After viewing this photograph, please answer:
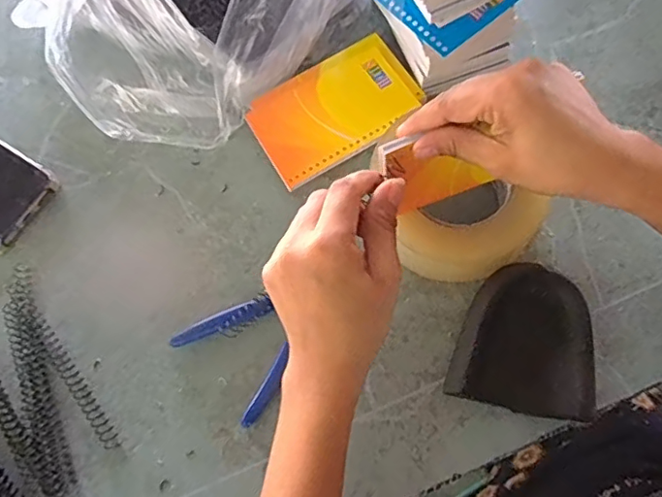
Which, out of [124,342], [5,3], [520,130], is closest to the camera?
[520,130]

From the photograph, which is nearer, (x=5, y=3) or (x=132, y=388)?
(x=132, y=388)

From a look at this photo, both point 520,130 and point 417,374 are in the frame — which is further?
point 417,374

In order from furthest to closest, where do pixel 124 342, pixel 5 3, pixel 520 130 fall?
pixel 5 3 → pixel 124 342 → pixel 520 130

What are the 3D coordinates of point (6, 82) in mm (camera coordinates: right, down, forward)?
(-302, -155, 536)

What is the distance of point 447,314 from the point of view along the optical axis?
41.9cm

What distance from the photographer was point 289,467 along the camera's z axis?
295 millimetres

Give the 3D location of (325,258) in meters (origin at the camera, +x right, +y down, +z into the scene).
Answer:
(-0.003, 0.005, 0.280)

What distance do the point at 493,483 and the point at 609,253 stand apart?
0.258 m

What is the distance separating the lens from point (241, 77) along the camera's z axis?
47.6cm

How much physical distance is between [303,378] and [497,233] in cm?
17.5

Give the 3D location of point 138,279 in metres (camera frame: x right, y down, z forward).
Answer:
(-0.154, 0.025, 0.453)

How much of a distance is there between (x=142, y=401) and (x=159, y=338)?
0.048 meters

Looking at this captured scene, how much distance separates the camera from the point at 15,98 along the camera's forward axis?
0.528 meters

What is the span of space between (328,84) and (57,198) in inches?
9.77

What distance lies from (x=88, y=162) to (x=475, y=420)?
38.7 cm

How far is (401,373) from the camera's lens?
409 millimetres

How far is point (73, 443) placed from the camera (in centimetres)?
41.5

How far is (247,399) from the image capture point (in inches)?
16.35

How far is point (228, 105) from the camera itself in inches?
18.97

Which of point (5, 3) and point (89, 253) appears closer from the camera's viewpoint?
point (89, 253)

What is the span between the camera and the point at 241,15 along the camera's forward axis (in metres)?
0.466

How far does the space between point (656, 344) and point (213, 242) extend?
350 mm
